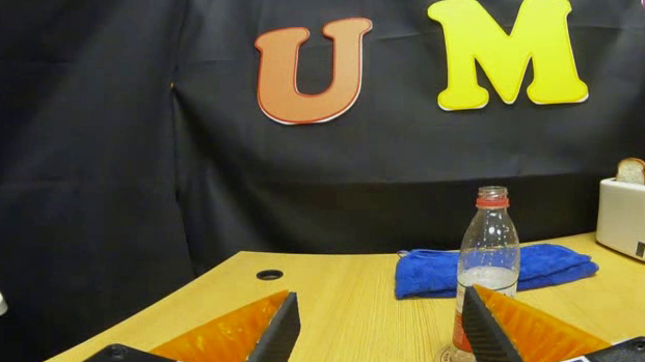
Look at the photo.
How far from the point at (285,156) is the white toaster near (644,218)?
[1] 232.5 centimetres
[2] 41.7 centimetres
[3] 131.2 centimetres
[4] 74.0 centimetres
4
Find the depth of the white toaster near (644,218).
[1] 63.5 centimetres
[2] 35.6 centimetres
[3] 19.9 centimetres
2
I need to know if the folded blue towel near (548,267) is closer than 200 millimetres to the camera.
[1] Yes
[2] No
2
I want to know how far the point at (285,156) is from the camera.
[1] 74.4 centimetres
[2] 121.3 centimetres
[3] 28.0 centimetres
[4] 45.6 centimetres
1
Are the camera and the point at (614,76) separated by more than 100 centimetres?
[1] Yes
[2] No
2
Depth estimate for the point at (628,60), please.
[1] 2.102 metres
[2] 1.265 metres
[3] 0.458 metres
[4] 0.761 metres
3
